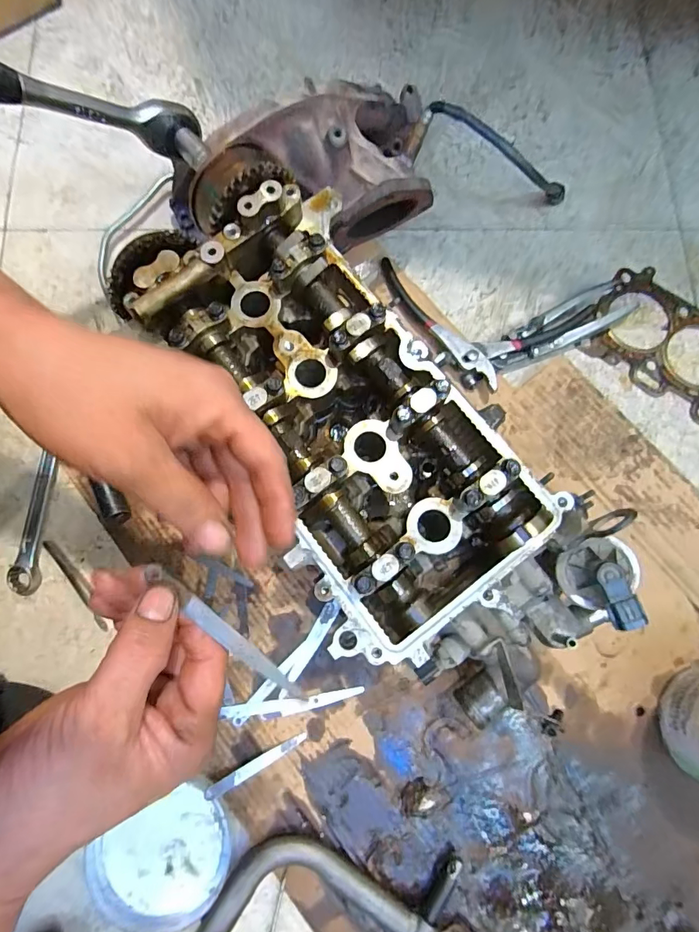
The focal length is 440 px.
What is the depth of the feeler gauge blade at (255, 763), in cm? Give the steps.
Opposite edges: (205, 798), (307, 733)
Physical size ≈ 10.9 cm
Size in pixels = √((307 - 205)² + (798 - 733)²) = 121 px
Depth = focal length × physical size / size in pixels = 440 × 10.9 / 121 = 39.6 cm
